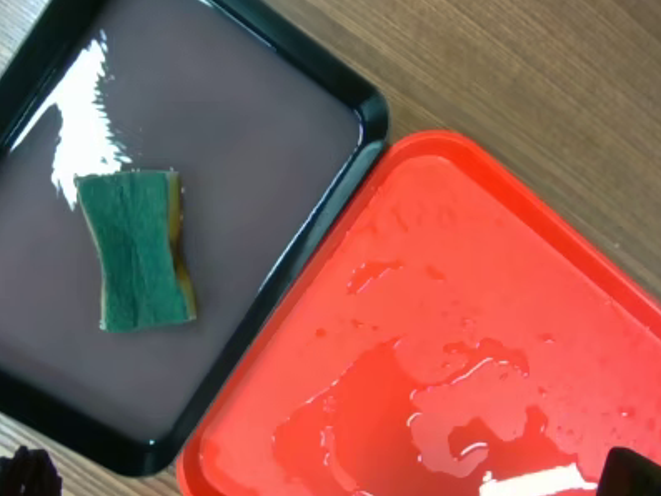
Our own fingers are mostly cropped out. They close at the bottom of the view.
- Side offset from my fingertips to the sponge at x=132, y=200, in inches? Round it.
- Left 4 inches
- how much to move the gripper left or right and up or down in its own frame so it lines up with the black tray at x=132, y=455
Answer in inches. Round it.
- Left 5 inches / down 7 inches
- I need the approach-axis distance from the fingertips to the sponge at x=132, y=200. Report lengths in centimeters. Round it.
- 22 centimeters
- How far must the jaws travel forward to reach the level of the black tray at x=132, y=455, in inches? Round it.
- 7 inches
